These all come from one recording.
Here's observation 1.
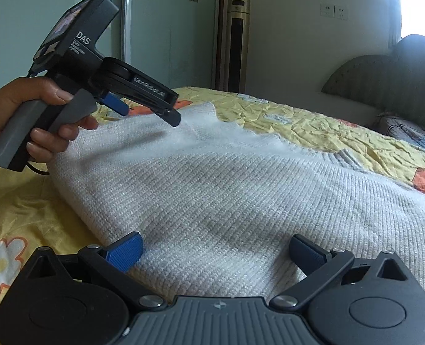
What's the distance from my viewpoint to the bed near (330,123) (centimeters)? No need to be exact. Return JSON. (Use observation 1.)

{"value_cm": 53}

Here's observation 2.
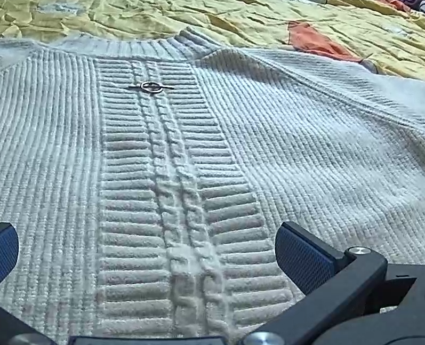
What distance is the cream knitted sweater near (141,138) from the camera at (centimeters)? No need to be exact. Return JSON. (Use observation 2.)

{"value_cm": 27}

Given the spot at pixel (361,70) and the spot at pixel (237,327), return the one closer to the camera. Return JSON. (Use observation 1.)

{"value": "spot at pixel (237,327)"}

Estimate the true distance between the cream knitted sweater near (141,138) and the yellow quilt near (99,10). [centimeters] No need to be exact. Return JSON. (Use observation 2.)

{"value_cm": 34}

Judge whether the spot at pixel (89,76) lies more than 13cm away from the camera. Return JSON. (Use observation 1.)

{"value": true}

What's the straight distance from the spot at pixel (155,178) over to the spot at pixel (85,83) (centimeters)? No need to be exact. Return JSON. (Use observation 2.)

{"value_cm": 13}

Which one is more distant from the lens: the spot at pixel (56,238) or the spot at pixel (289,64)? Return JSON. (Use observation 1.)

{"value": "spot at pixel (289,64)"}

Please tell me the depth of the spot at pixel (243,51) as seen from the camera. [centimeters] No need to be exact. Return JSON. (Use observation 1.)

{"value_cm": 121}

